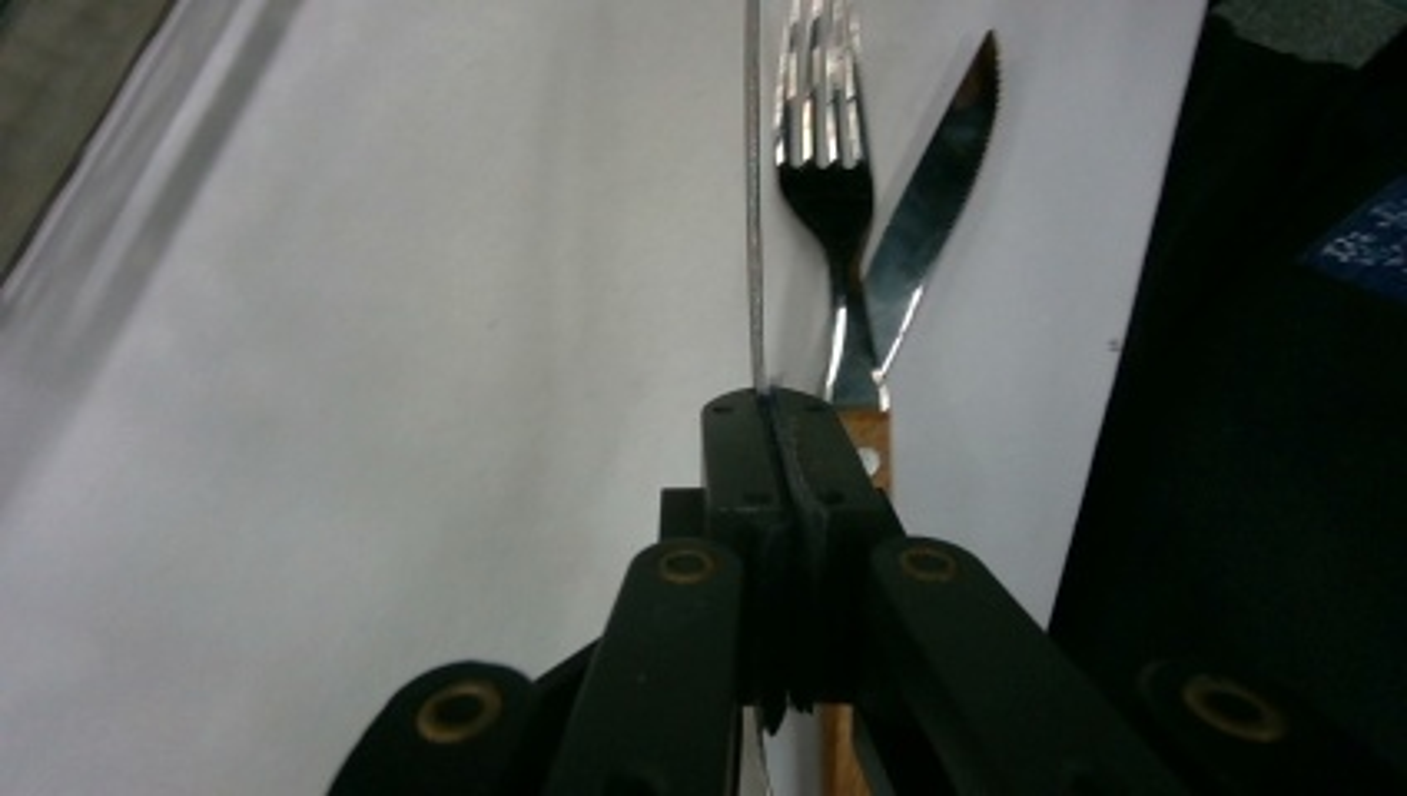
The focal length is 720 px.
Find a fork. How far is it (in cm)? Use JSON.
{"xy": [817, 124], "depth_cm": 17.8}
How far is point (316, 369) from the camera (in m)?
0.159
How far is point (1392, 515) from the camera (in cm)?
18.8
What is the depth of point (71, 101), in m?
0.153
